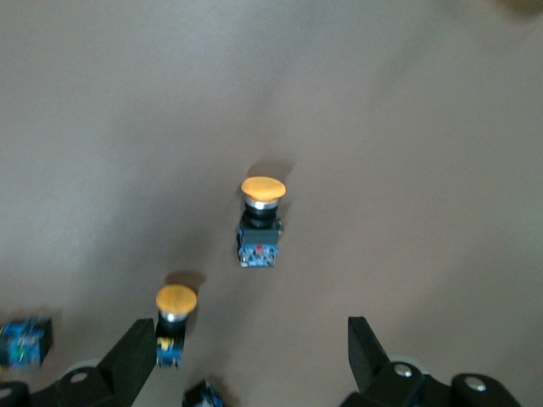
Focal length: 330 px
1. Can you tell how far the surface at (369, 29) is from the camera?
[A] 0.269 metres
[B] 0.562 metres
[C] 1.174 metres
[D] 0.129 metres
A
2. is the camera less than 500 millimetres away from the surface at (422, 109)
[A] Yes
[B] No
A
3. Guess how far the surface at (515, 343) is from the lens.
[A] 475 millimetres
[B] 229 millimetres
A
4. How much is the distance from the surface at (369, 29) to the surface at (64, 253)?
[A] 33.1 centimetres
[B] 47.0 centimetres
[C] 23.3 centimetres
A
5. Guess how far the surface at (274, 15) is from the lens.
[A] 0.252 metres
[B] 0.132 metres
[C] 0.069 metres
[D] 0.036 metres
A
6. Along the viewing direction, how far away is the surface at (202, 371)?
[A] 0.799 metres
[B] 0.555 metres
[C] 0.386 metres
C
